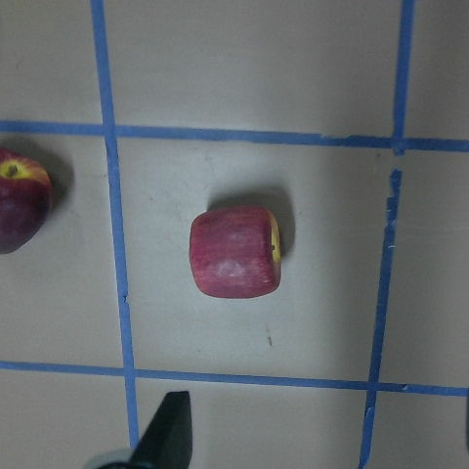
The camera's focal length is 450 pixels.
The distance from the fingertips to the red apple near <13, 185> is 30.5 cm.
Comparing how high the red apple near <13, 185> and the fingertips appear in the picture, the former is higher.
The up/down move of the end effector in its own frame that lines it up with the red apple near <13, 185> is 7.5 cm up.
